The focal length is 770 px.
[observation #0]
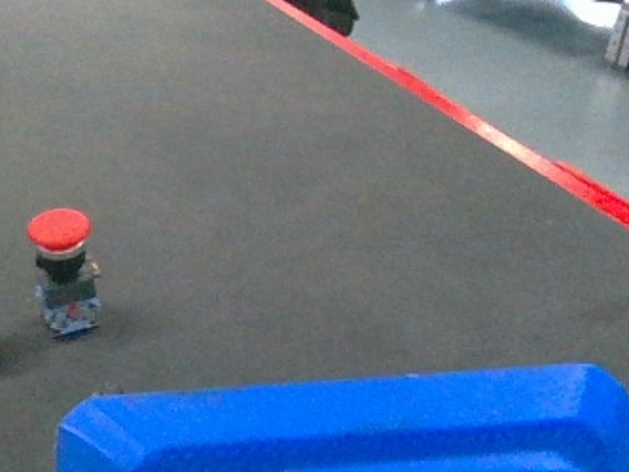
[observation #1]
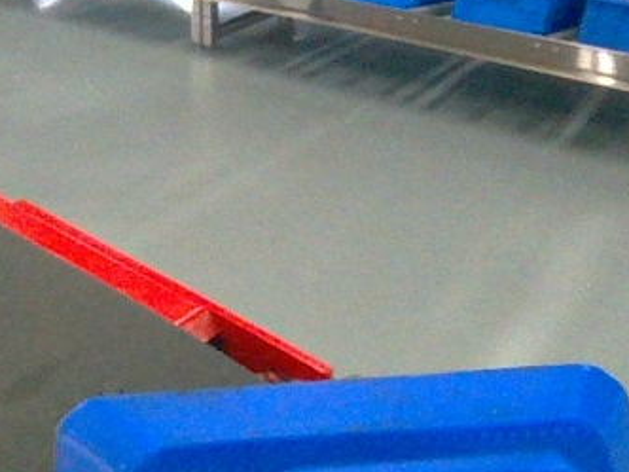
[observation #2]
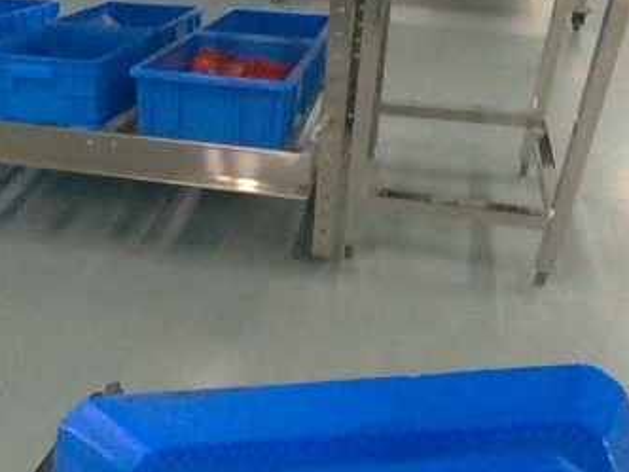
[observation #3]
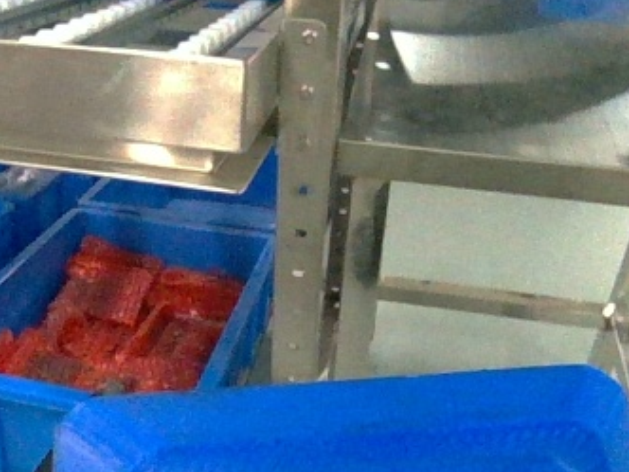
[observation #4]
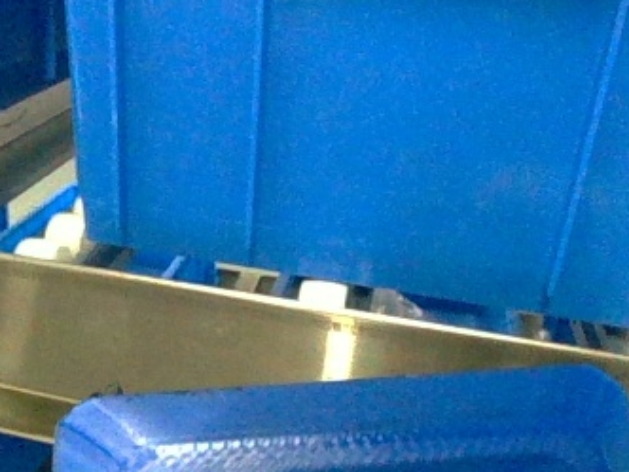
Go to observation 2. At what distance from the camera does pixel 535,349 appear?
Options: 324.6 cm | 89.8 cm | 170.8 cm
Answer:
170.8 cm
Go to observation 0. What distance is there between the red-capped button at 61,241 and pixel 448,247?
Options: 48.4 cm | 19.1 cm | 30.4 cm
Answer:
30.4 cm
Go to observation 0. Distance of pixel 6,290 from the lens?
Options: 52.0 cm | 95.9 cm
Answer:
52.0 cm
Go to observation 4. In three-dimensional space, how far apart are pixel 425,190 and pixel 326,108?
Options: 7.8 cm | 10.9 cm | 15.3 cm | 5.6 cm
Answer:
5.6 cm
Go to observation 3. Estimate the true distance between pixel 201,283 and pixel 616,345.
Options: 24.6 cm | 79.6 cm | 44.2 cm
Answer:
79.6 cm
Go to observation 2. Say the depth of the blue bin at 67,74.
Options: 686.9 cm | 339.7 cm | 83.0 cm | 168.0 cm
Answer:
168.0 cm
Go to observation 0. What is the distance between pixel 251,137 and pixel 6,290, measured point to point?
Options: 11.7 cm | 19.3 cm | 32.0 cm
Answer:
32.0 cm
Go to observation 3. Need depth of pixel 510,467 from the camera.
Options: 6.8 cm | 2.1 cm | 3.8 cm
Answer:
6.8 cm
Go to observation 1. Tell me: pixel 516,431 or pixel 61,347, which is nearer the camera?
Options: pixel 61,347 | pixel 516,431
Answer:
pixel 516,431
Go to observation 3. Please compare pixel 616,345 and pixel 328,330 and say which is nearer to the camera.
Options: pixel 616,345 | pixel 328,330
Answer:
pixel 328,330
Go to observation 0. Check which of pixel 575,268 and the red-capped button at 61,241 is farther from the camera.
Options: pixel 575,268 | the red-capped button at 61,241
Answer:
pixel 575,268
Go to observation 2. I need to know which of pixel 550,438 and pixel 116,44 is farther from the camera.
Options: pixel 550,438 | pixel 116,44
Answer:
pixel 116,44
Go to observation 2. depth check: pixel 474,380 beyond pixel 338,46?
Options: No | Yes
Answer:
No
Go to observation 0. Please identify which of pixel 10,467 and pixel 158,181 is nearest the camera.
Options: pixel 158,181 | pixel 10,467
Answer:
pixel 10,467
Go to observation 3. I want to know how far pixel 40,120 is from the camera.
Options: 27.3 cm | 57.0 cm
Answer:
57.0 cm
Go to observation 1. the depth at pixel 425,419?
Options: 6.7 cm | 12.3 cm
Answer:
6.7 cm
